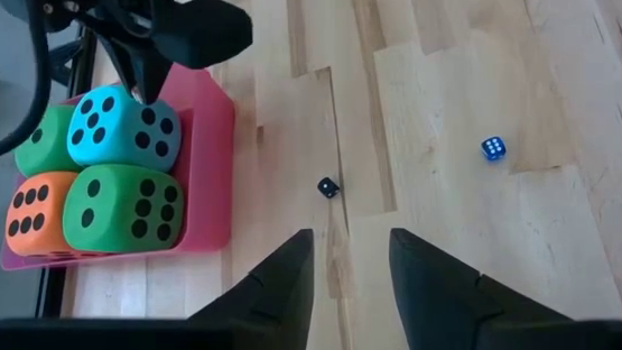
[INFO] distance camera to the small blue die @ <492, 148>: 27 cm.
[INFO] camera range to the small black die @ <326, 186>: 31 cm.
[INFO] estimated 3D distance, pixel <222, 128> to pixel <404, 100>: 18 cm.
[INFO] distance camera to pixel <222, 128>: 37 cm.
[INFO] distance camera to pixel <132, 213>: 33 cm.
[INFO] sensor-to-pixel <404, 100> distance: 32 cm.
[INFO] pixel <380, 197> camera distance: 31 cm.
